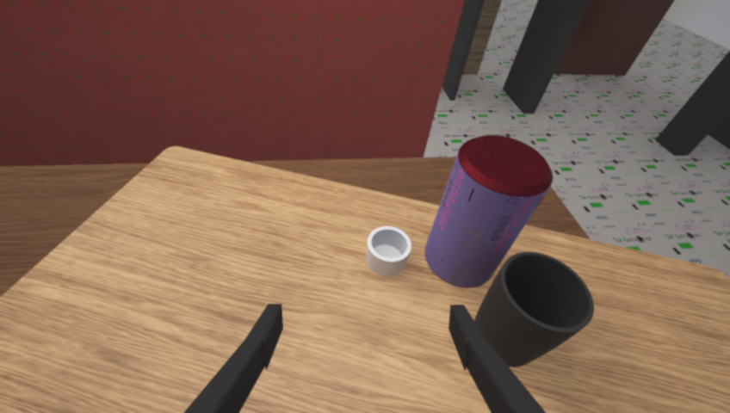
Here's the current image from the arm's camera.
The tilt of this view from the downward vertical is 44 deg.
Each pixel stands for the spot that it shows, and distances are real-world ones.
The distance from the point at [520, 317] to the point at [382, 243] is 14.3 centimeters.
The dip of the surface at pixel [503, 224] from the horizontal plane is 90 deg.
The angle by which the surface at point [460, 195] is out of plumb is 0 deg.
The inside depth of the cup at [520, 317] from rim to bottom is 7.0 centimeters.
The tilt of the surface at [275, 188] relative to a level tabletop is 0 deg.
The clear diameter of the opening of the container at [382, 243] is 3.2 centimeters.
